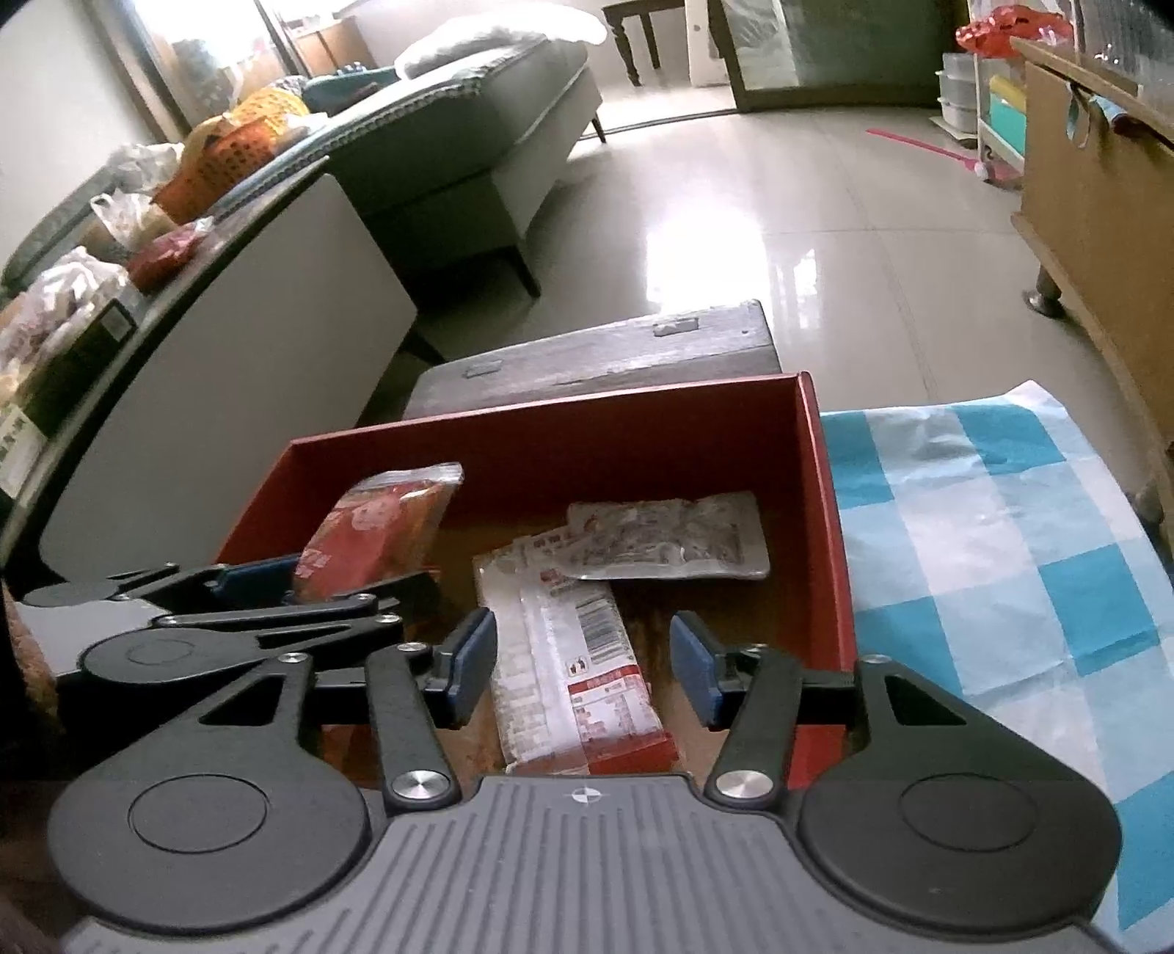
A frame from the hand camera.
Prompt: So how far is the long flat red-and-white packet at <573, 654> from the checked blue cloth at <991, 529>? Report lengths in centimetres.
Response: roughly 19.3 cm

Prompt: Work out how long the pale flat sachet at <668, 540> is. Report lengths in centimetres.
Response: I'd say 9.0 cm.

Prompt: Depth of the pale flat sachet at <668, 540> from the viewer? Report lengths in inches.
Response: Roughly 9.1 in from the viewpoint.

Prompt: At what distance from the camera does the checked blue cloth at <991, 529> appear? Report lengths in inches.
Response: Roughly 7.8 in.

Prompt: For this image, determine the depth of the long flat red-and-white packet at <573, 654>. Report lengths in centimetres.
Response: I'd estimate 20.2 cm.

